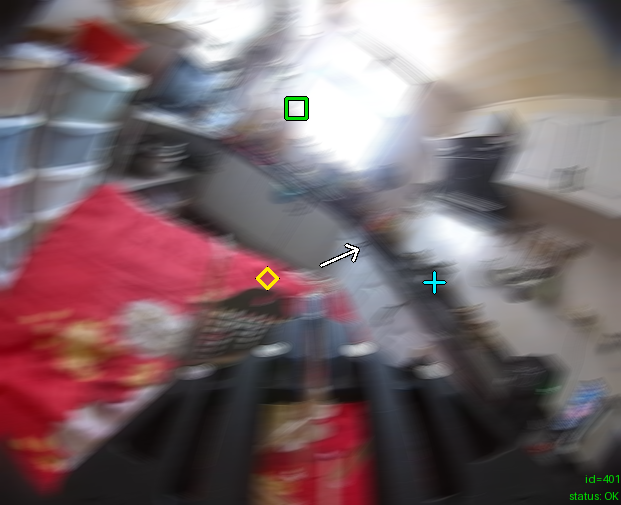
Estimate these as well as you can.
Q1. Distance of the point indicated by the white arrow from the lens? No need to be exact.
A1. around 1.6 m

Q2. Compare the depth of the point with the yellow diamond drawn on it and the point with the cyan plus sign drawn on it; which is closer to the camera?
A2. the point with the yellow diamond drawn on it

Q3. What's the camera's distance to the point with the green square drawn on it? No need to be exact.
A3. around 2.2 m

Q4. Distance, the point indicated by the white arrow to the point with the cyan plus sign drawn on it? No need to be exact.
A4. around 0.6 m

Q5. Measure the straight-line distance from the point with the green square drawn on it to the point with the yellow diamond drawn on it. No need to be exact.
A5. around 2.2 m

